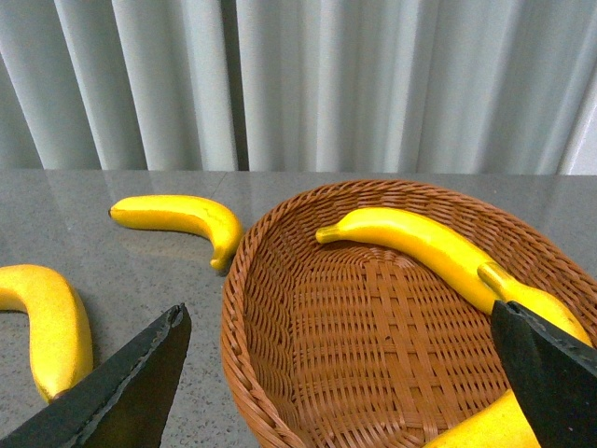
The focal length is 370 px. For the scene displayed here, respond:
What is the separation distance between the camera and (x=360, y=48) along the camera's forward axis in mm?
556

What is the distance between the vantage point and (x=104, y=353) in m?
0.290

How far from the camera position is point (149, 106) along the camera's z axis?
1.919 feet

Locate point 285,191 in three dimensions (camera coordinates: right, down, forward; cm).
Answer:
(-2.0, -5.5, 55.7)

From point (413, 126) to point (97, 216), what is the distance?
0.488 meters

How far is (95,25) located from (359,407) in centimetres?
60.9

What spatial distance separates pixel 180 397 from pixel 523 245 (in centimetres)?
29.8

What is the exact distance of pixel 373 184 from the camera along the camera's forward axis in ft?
1.325

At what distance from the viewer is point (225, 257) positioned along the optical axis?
0.371 meters

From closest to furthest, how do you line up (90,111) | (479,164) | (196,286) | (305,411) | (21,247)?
(305,411), (196,286), (21,247), (90,111), (479,164)

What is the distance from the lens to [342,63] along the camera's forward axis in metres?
0.550

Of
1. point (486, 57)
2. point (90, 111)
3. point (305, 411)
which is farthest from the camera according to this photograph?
point (90, 111)

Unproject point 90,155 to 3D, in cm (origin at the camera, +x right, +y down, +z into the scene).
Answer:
(-36.8, -12.9, 65.2)

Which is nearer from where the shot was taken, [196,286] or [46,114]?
[196,286]

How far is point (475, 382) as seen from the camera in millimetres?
254

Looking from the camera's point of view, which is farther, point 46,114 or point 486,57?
point 46,114

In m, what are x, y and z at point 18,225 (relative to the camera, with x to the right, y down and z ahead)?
(-0.357, -0.004, 0.467)

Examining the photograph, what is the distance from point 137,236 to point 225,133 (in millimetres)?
242

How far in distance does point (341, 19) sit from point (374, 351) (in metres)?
0.452

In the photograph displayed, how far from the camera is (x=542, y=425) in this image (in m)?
0.084

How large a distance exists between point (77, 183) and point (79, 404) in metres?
0.613

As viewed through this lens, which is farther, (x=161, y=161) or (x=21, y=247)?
(x=161, y=161)

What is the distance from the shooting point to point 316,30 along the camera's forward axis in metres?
0.535
